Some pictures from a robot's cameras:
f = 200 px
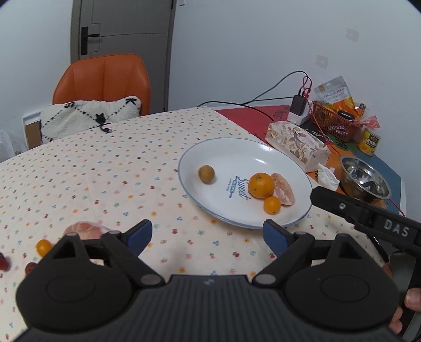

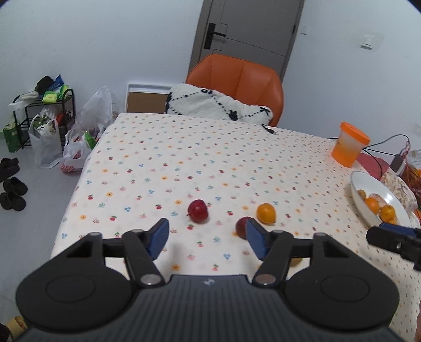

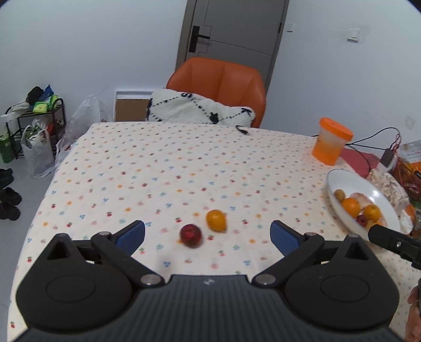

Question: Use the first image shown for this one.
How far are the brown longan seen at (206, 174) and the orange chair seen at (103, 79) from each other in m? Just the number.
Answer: 0.797

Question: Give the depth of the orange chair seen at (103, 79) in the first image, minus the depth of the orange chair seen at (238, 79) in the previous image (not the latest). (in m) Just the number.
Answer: -0.155

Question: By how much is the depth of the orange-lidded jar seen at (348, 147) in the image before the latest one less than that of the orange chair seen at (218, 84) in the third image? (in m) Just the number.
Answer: 0.464

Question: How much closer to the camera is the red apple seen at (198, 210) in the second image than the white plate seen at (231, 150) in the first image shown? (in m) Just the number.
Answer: 0.143

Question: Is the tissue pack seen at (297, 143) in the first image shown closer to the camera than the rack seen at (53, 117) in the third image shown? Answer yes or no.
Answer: Yes

